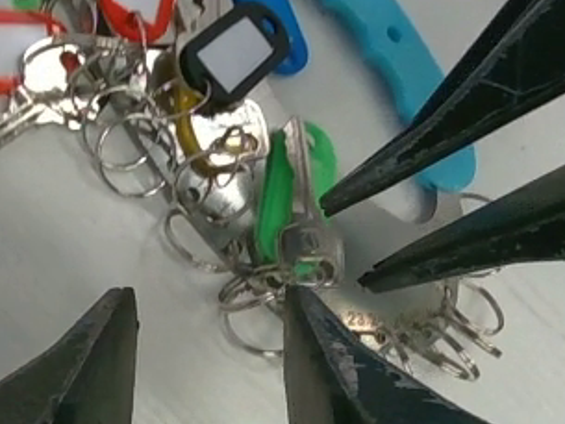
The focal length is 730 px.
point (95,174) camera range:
19cm
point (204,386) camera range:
19cm
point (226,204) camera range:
21cm
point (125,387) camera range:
12cm
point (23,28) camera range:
18cm
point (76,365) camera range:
10cm
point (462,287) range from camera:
25cm
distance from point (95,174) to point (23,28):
4cm
